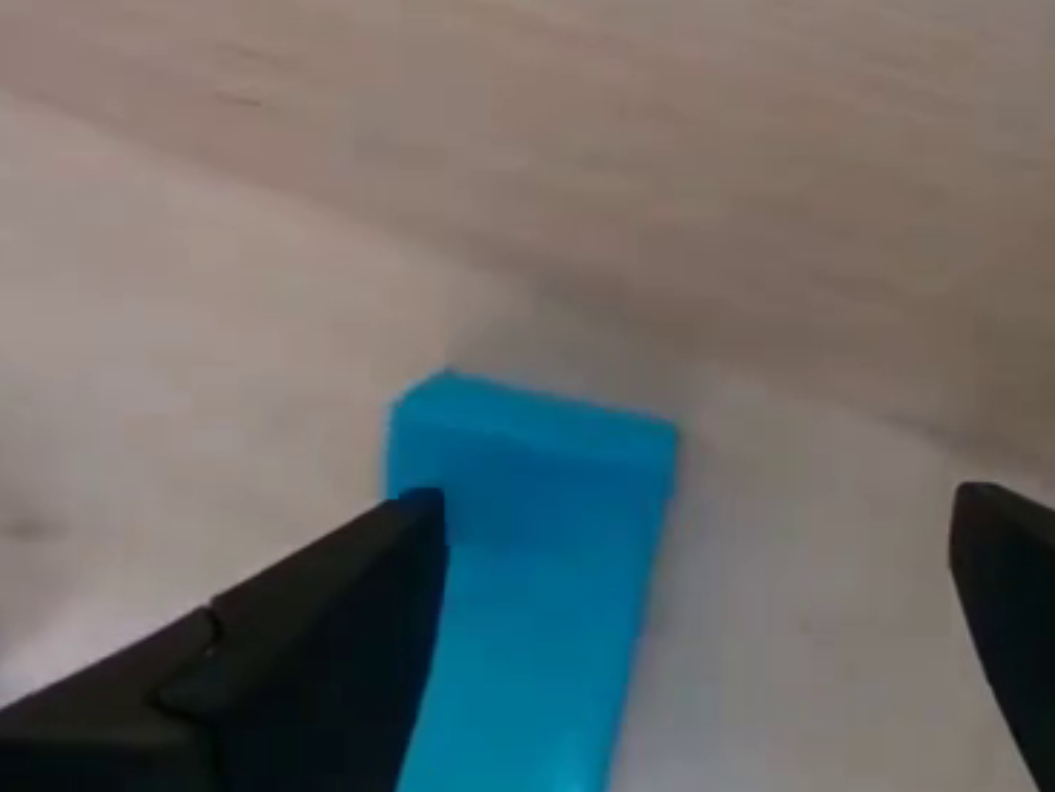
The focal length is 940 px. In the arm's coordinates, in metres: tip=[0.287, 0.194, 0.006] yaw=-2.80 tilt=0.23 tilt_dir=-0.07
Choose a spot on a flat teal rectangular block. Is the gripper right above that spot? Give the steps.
Flat teal rectangular block: pixel (528, 618)
Spot straight below the gripper: (729, 482)
Error right in the picture ≈ -0.023 m
Error up in the picture ≈ -0.013 m
Picture right, in the arm's axes = (cos(yaw), sin(yaw)) = (cos(-2.80), sin(-2.80)) = (-0.942, -0.335)
Picture up, in the arm's axes = (-sin(yaw), cos(yaw)) = (0.335, -0.942)
Move = error right × picture right + error up × picture up = -0.023 × (-0.942, -0.335) + (-0.013) × (0.335, -0.942) = (0.017, 0.020) m
Goal = tip + move = (0.287, 0.194) + (0.017, 0.020) = (0.304, 0.214) m
Length of the move = √(0.017² + 0.020²) = 0.026 m
Lined up (within 0.02 m)? 0.026 ≥ 0.02, so no
